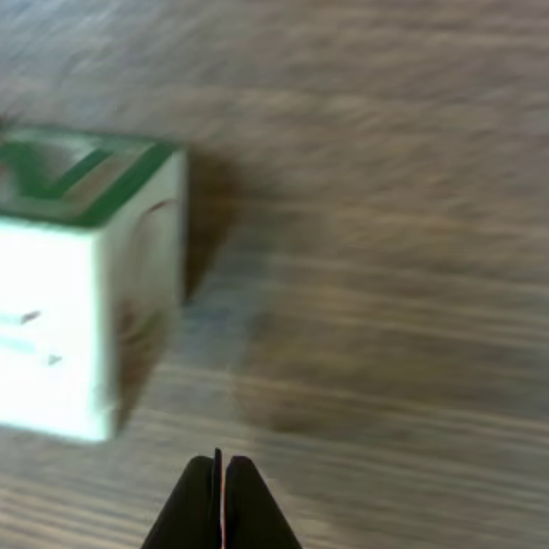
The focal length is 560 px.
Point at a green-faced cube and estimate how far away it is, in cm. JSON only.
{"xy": [23, 233], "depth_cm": 5.7}
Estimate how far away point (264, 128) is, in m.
0.074
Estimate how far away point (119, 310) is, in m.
0.064
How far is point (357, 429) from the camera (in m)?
0.098
